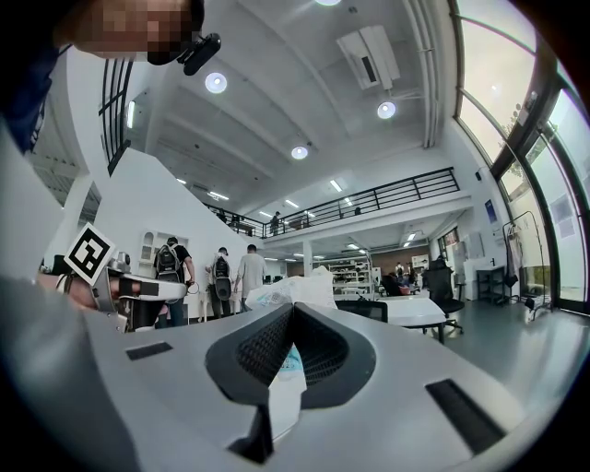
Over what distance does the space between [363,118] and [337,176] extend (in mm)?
2298

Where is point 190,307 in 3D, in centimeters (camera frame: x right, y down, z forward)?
(-225.2, 157.9, 243.5)

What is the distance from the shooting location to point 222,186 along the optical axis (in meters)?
6.59

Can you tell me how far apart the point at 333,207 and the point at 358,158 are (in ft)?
6.89

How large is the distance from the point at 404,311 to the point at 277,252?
5854mm

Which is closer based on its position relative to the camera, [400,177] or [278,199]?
[400,177]

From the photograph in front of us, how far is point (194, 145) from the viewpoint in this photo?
14.251ft

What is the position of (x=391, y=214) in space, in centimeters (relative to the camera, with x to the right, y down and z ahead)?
(272.2, -58.5, 338.7)

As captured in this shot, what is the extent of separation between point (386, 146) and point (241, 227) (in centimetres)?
656.0

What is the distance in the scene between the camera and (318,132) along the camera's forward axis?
14.676 ft

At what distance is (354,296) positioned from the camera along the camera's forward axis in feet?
13.96

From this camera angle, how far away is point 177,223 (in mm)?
2626

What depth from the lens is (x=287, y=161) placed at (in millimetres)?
5859

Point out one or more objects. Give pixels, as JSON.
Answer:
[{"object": "bag", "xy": [297, 288]}]

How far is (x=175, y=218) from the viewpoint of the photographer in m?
2.61

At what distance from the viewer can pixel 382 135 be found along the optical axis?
3765mm

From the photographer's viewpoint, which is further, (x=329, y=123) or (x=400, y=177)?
(x=329, y=123)

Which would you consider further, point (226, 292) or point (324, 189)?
point (324, 189)
